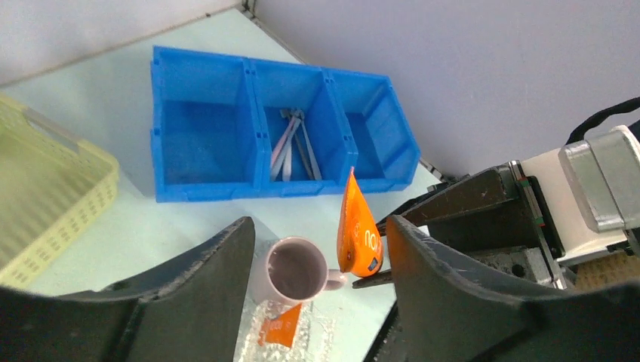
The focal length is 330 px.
| pixel [506, 283] depth | 6.9 centimeters |
| real distance pixel [69, 100] to pixel [506, 283] | 68.3 centimeters |
| pixel [604, 317] depth estimate | 3.6 centimeters |
